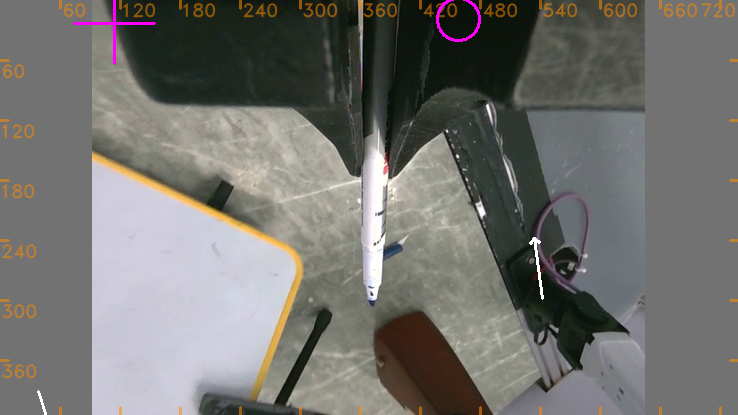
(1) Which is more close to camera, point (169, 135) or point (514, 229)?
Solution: Measured from the camera, the closer of point (169, 135) and point (514, 229) is point (169, 135).
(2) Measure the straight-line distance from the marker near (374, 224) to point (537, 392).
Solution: Point (537, 392) lies at a distance from the marker near (374, 224) of about 0.803m.
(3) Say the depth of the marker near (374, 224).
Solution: The z-distance from the camera to the marker near (374, 224) is 0.132m.
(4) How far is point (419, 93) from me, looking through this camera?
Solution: From where the picture was taken, point (419, 93) is about 0.071m away.
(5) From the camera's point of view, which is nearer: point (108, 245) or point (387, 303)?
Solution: Of point (108, 245) and point (387, 303), the lower depth value goes to point (108, 245).
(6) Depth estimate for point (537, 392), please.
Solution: The distance from the camera to point (537, 392) is 0.725m.
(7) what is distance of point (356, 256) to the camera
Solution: Point (356, 256) has a depth from the camera of 0.436m.
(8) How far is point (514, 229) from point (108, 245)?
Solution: The distance separating point (514, 229) and point (108, 245) is roughly 0.505m.
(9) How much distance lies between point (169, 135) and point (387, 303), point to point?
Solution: Point (387, 303) lies at a distance from point (169, 135) of about 0.341m.
